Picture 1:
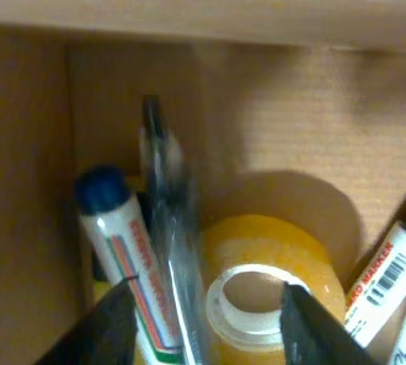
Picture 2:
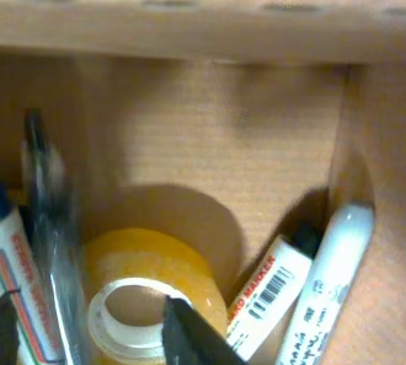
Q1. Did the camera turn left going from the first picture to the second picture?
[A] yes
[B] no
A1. B

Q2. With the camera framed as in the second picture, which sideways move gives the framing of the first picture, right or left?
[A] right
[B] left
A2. B

